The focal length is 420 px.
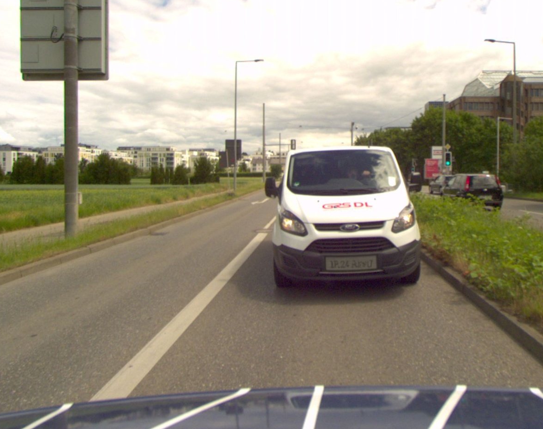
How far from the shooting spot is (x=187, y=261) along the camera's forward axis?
8623 mm

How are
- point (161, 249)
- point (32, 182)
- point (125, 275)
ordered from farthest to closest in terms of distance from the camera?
point (32, 182) > point (161, 249) > point (125, 275)

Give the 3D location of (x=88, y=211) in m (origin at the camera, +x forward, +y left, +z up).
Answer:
(24.26, 9.69, 0.28)

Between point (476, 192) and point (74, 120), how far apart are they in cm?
1286

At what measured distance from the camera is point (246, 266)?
7939 mm

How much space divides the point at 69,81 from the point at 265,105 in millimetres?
46109

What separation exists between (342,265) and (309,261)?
0.40 m

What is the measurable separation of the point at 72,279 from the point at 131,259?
1661 mm

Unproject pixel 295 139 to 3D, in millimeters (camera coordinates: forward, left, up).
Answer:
(55844, -3541, 10220)

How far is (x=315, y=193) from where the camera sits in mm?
6938

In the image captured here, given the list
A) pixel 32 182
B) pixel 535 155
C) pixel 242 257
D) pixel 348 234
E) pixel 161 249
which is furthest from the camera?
pixel 32 182

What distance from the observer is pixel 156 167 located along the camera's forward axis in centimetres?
8008

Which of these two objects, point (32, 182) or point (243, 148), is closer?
point (243, 148)

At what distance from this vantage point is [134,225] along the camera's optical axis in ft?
40.3

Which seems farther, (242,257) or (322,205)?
(242,257)

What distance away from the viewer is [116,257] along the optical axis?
31.1ft

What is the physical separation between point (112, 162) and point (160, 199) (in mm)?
42107

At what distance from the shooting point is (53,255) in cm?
869

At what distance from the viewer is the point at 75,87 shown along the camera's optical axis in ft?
35.3

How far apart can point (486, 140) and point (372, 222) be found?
214ft

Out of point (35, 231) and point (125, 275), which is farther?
point (35, 231)

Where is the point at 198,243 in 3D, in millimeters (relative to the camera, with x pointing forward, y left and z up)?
(10697, 1696, -670)

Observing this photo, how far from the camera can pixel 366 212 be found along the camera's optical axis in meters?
5.29
